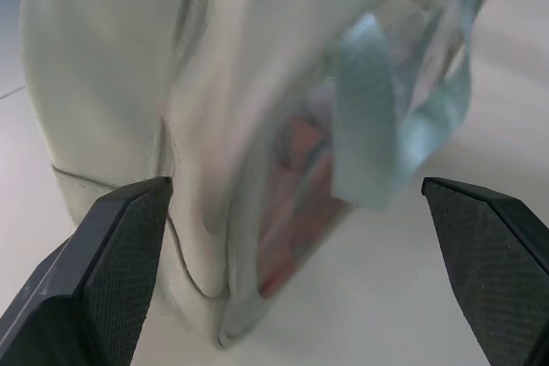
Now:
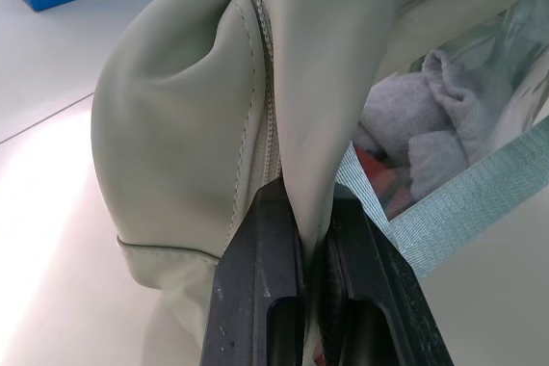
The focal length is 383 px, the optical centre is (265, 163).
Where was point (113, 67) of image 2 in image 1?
moved
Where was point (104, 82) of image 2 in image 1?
moved
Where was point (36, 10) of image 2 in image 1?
out of view
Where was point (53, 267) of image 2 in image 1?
out of view
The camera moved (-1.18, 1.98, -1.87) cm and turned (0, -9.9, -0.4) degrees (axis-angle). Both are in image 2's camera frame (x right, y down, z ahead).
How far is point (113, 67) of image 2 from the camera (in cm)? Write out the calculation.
Same point in image 1: it moved, so can't triangulate
Depth: about 9.7 cm
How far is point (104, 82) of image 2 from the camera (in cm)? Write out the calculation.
Same point in image 1: it moved, so can't triangulate
Depth: about 9.9 cm
